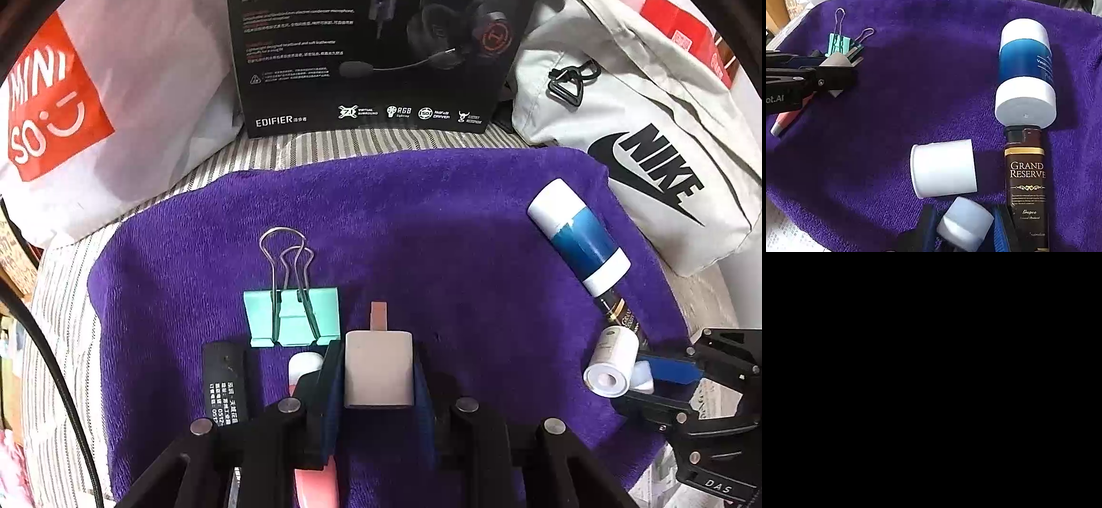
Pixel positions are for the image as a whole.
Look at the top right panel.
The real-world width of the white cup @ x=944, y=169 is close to 3 cm.
